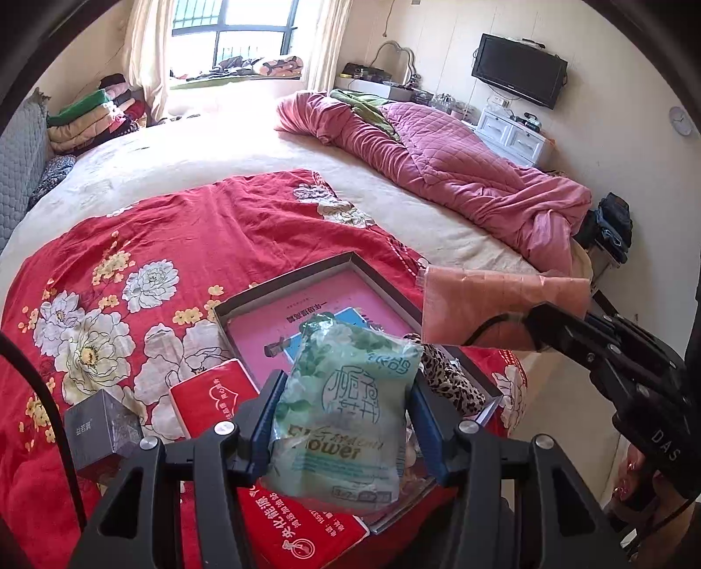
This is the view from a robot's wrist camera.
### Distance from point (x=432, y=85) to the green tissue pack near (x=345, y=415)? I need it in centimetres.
~301.1 cm

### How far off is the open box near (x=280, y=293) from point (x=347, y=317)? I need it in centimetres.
Estimated: 9.6 cm.

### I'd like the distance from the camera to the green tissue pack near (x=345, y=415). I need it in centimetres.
8.5 cm from the camera.

